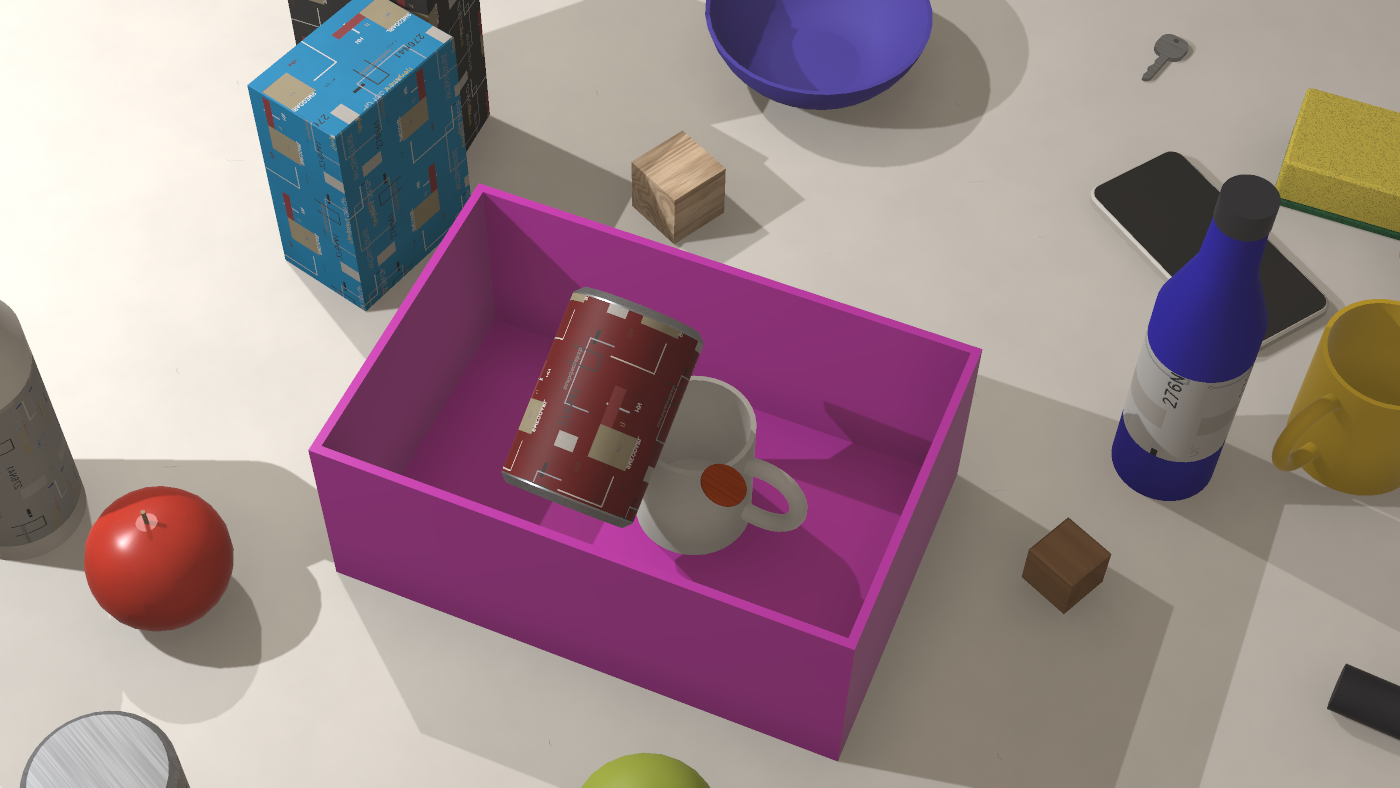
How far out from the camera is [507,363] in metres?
1.286

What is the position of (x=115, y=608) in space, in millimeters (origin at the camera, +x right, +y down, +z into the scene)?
(-310, 114, 1137)

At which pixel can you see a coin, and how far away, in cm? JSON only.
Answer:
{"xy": [723, 485], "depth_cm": 113.6}

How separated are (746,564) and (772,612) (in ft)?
0.504

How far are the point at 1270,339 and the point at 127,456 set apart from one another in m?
0.685

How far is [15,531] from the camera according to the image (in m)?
1.179

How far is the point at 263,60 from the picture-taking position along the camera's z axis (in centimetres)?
143.6

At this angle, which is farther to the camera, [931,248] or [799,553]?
[931,248]

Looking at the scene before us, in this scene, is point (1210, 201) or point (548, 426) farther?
point (1210, 201)

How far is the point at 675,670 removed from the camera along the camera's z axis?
1.131 m

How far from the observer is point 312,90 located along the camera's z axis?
1206mm

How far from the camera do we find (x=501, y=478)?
1237mm

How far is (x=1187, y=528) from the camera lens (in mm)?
1228

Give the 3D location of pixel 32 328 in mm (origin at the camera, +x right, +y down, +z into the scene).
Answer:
(-405, -40, 1299)

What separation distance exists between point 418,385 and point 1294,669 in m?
0.511

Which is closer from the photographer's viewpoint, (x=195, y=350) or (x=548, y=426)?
(x=548, y=426)

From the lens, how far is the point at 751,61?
1432mm

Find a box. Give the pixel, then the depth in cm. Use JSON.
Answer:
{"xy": [363, 147], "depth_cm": 121.4}

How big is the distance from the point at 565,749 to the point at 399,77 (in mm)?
388
